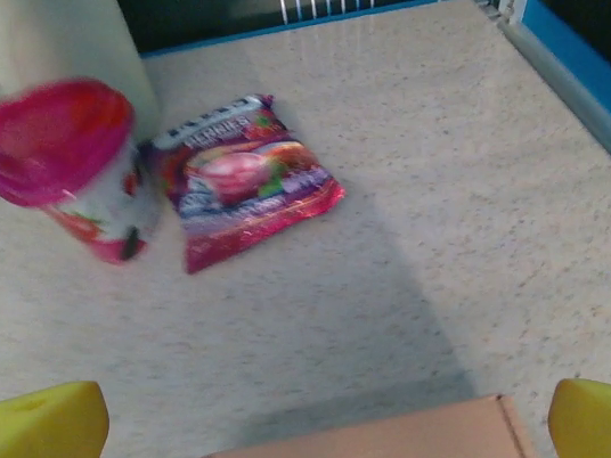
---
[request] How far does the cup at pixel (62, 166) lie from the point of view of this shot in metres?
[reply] About 0.255 m
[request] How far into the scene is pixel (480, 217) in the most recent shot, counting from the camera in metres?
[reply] About 0.326 m
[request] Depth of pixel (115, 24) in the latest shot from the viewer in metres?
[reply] About 0.367 m
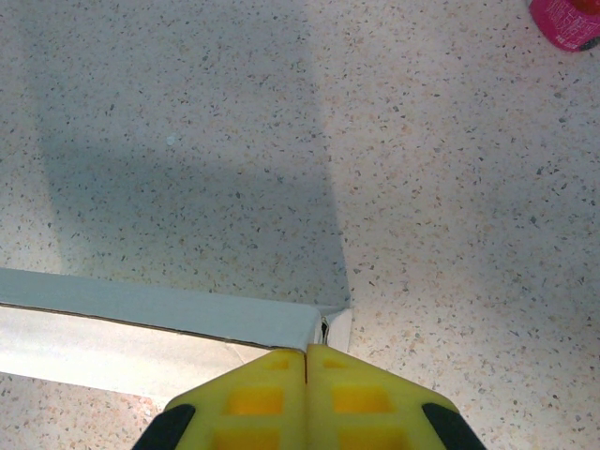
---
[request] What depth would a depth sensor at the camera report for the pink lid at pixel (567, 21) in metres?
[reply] About 0.217 m
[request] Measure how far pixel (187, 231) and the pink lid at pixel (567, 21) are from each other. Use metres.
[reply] About 0.274 m
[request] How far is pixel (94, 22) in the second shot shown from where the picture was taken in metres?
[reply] About 0.316 m
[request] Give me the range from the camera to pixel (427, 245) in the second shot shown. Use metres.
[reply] About 0.229 m
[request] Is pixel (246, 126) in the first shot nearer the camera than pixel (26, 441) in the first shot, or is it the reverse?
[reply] Pixel (26, 441) in the first shot
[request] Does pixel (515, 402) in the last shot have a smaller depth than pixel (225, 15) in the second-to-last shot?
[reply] Yep
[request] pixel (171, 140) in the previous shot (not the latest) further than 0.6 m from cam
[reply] Nope
